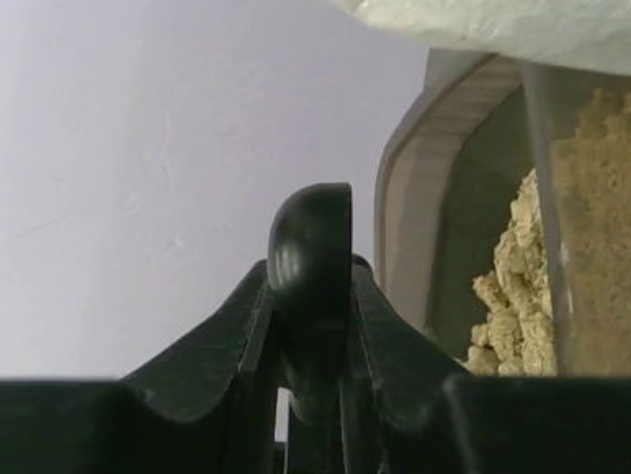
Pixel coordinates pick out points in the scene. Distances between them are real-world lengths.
The direct distance between pixel (x=0, y=4) and pixel (x=453, y=118) works out to 64.2 centimetres.
The direct distance between pixel (x=10, y=270) and pixel (x=0, y=201) works out to 8.1 centimetres.
The direct distance between pixel (x=179, y=64) and pixel (x=331, y=221) works out to 73.5 centimetres.
Measured from the camera, pixel (x=453, y=118) is 35.4 centimetres away.
Out of pixel (x=331, y=221) and pixel (x=10, y=270), the one further from the camera is pixel (x=10, y=270).
Looking through the camera, pixel (x=179, y=64) is about 78.5 centimetres away.
Measured from the camera, the farther of pixel (x=0, y=201) and pixel (x=219, y=397) is pixel (x=0, y=201).
Pixel (x=0, y=4) sits 75.3 centimetres from the camera.
